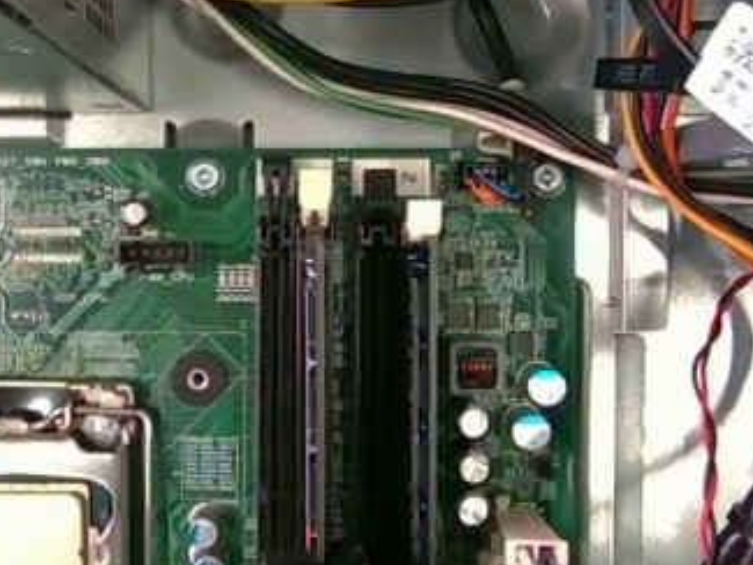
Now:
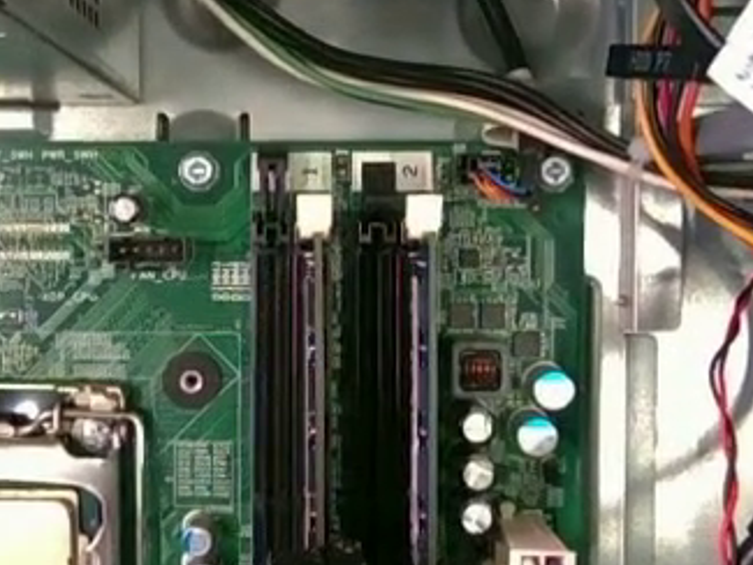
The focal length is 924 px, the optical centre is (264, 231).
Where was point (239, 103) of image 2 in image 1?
[244, 111]
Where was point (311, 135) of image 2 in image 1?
[314, 143]
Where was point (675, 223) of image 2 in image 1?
[662, 228]
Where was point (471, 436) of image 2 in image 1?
[468, 431]
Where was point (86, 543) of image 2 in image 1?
[97, 534]
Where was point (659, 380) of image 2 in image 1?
[646, 378]
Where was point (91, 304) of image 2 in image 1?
[102, 305]
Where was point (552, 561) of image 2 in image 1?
[545, 550]
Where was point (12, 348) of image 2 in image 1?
[26, 347]
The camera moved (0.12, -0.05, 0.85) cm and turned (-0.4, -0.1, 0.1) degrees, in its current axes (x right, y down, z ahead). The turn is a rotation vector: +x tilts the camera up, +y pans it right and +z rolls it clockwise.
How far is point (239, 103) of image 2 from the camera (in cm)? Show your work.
Match in image 1: (244, 111)
Lens distortion: small
With the camera's turn undone = (244, 111) rotated by (0.4, 0.1, -0.1) degrees = (245, 104)
Parallax in x = 245 - 239 = 6 px, too small to triangulate
Estimated depth ~ 19.5 cm
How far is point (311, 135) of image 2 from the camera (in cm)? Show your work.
Match in image 1: (314, 143)
Lens distortion: small
With the camera's turn undone = (314, 143) rotated by (0.4, 0.1, -0.1) degrees = (315, 136)
Parallax in x = 315 - 311 = 4 px, too small to triangulate
Estimated depth ~ 19.2 cm
